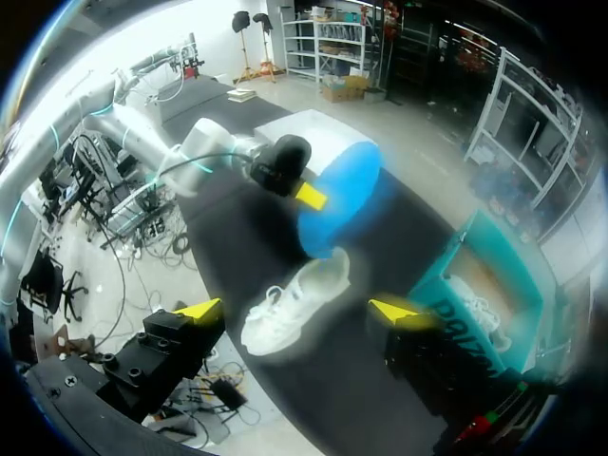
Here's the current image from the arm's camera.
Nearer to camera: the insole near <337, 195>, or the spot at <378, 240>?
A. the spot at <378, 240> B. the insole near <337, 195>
B
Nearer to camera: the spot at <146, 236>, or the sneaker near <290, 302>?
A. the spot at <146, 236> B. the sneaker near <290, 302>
B
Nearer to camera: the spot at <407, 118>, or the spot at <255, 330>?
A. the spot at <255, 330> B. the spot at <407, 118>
A
